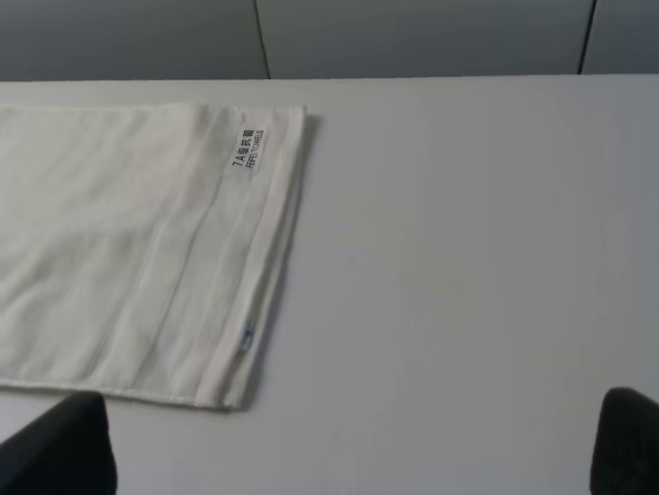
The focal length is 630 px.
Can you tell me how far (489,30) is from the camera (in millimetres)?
690

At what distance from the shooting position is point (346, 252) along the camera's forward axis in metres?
0.50

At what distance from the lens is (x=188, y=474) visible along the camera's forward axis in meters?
0.39

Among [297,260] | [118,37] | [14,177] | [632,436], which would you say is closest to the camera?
[632,436]

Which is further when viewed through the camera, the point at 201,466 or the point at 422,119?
the point at 422,119

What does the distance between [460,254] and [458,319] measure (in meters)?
0.06

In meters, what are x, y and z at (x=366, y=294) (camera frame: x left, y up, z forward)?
(-0.025, -0.034, 0.469)

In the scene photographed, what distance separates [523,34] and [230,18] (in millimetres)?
327

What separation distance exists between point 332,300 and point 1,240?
0.948 feet

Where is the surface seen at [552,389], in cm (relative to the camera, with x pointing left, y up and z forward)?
(-14.2, -9.0, 40.8)

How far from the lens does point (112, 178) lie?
57.4 cm

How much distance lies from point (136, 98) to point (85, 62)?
0.17 metres

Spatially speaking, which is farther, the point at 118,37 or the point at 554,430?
the point at 118,37

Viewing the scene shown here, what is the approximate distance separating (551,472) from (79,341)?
33.1 cm

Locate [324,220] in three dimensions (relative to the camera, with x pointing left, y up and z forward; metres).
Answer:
(0.006, 0.024, 0.521)

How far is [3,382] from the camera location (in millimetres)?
444

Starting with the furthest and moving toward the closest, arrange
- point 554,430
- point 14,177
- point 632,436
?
point 14,177
point 554,430
point 632,436

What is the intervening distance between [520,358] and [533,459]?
0.07 meters

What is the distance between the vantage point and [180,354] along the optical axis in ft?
1.47

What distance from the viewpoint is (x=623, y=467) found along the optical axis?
0.323 feet

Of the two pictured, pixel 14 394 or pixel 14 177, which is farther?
pixel 14 177

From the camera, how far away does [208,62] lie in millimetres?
765

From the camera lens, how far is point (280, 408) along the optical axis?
1.364ft
